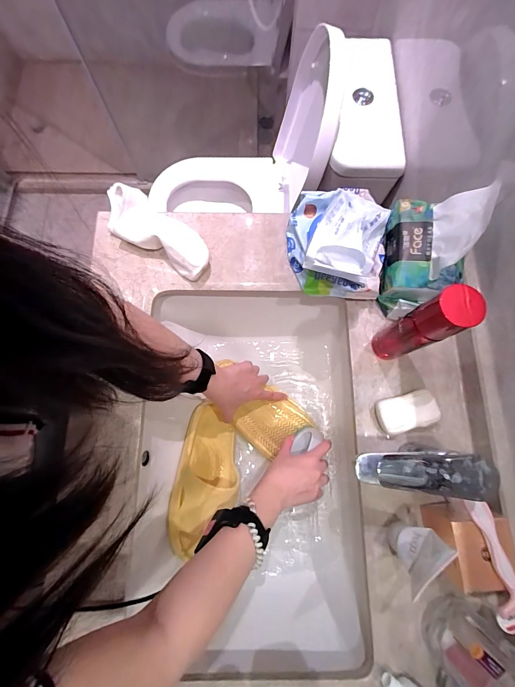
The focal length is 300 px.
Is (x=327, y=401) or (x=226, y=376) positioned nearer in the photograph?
(x=226, y=376)

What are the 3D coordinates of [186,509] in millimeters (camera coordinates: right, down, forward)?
(-111, 259, 468)

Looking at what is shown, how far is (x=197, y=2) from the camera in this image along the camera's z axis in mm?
1442

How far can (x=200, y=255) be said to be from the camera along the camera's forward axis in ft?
1.487

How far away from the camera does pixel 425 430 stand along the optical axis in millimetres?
438

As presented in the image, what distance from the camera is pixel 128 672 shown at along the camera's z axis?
21.7cm

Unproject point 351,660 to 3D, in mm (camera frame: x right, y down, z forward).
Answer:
(127, 430, 407)

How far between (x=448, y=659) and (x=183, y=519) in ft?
1.211

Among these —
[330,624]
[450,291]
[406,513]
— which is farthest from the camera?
[330,624]

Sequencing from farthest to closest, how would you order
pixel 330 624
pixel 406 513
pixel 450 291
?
pixel 330 624 → pixel 406 513 → pixel 450 291

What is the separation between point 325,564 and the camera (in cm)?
51.2

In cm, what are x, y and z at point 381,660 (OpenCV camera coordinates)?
(15.2, 39.2, 37.1)

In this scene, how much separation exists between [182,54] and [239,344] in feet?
5.032

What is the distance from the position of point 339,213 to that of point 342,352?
10.27 inches

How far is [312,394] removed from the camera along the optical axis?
601 millimetres

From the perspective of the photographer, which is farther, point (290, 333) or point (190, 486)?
point (290, 333)

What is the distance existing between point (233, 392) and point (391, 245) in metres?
0.327

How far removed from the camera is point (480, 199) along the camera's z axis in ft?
1.275

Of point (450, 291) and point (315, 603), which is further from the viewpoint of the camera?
point (315, 603)

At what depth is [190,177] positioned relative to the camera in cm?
111.8

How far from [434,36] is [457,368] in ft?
2.853

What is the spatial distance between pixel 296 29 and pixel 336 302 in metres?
0.982

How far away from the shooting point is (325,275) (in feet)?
1.423
